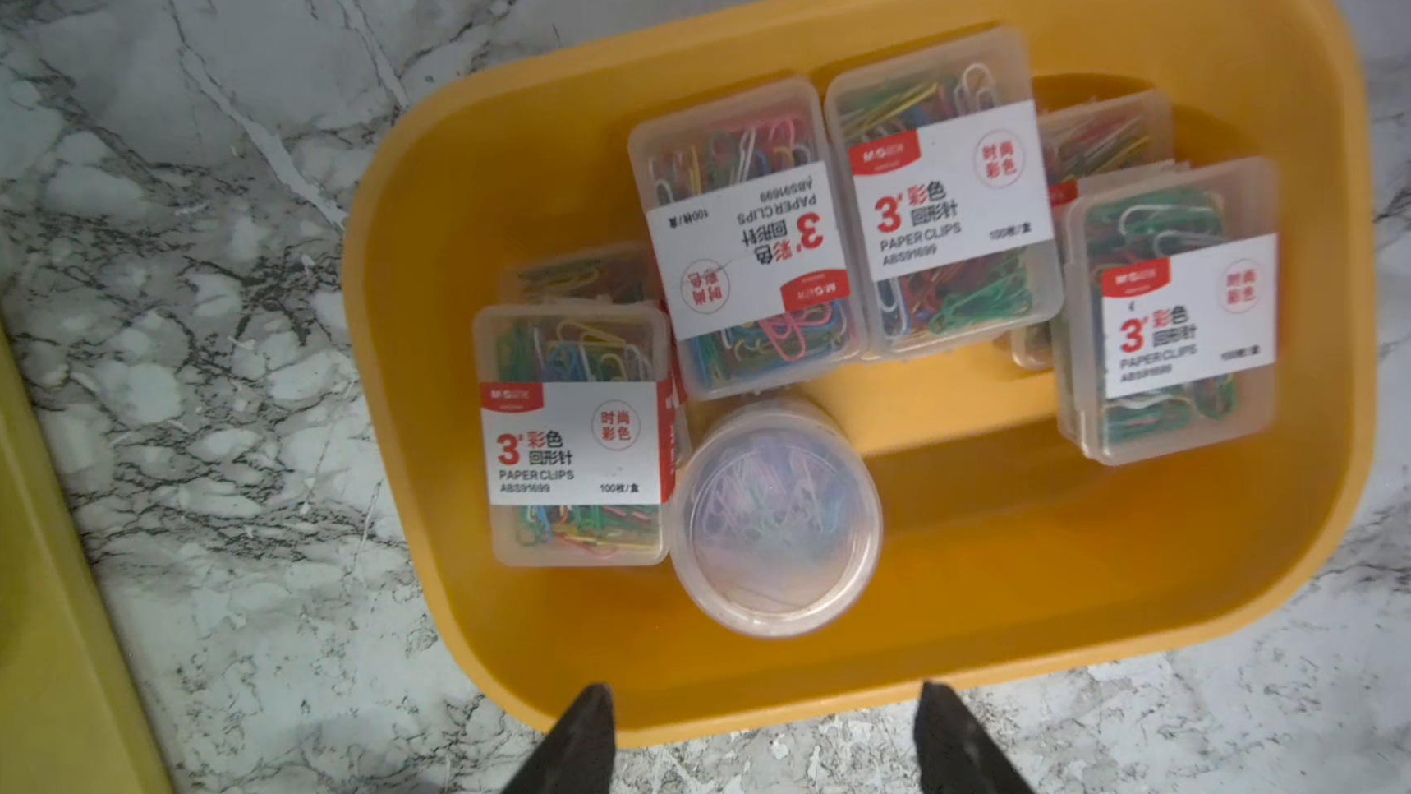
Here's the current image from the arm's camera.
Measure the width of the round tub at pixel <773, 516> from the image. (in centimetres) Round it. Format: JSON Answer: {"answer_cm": 6}
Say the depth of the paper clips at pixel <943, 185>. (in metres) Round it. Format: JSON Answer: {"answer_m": 0.13}
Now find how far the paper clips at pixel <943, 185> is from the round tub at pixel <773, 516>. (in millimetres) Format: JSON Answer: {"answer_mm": 90}
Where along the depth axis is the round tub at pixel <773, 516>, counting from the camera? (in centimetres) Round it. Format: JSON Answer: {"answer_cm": 15}
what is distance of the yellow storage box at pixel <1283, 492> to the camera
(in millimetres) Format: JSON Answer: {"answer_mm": 146}
